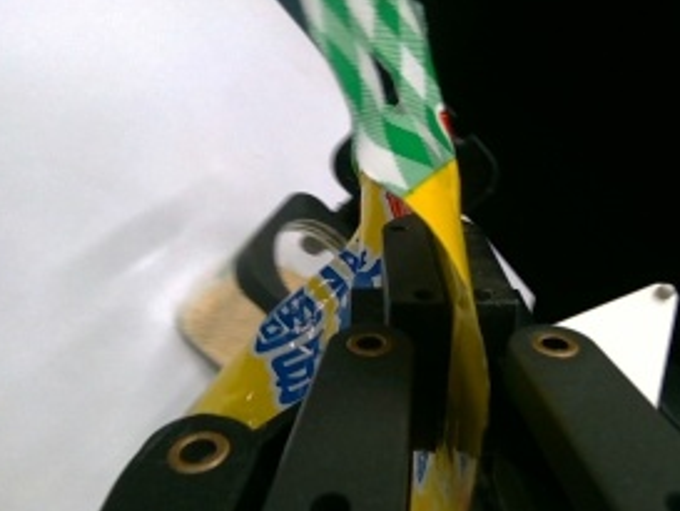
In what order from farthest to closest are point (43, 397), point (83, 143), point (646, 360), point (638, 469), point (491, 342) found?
point (83, 143) → point (43, 397) → point (646, 360) → point (491, 342) → point (638, 469)

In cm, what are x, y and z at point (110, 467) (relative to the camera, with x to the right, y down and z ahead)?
(-10.4, 9.7, 25.4)

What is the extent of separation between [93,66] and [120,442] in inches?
9.22

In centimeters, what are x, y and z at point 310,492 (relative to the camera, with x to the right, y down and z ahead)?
(-0.3, 2.3, 5.2)

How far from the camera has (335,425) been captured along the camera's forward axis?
0.061 metres

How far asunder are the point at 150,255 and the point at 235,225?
65 millimetres

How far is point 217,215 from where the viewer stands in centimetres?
35.9

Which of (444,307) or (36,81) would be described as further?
(36,81)

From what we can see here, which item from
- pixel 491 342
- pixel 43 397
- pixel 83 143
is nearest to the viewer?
pixel 491 342

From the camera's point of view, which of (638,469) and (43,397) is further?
(43,397)

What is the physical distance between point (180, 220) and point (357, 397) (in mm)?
294

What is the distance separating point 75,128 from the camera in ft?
1.062

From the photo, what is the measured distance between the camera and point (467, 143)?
0.277 meters

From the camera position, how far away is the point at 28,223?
0.926ft

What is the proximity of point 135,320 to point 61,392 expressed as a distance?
5.1 centimetres

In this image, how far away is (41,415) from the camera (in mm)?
247

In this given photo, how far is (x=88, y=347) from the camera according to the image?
272 mm

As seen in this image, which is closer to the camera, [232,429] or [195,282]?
[232,429]

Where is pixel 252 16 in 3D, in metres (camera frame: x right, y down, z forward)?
(-0.076, -0.213, 0.483)

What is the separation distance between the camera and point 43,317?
10.47 inches

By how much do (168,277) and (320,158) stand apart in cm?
18.4

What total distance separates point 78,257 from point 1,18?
158 mm

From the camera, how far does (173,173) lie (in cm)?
35.2
